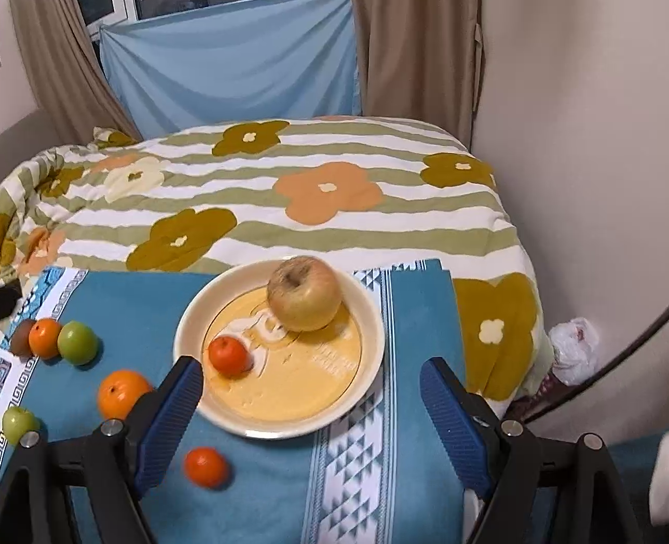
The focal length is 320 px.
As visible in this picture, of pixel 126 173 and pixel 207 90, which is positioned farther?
pixel 207 90

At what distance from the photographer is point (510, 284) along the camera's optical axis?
21.76 inches

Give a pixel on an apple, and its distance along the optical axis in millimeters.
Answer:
(303, 293), 278 millimeters

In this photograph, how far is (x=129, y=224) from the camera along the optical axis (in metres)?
0.788

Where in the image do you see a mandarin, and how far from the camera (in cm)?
(228, 354), 26.8 cm

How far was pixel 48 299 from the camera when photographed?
0.351 m

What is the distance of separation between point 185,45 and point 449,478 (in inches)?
68.03

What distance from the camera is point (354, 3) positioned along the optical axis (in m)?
0.959

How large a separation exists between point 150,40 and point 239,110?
2.055 feet

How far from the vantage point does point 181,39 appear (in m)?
1.079

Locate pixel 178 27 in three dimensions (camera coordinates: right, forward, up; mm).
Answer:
(-703, 1030, 1162)

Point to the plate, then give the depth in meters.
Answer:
[372,338], 0.287 meters

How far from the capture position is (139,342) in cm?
31.0

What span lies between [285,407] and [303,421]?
0.026 metres

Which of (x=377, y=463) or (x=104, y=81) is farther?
(x=104, y=81)

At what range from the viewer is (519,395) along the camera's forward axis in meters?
0.603

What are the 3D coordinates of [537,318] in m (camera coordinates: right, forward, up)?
(0.401, 0.531, -0.089)

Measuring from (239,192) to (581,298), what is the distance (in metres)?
0.946

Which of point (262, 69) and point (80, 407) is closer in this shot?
point (80, 407)

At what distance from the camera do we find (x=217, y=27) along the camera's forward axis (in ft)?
3.507
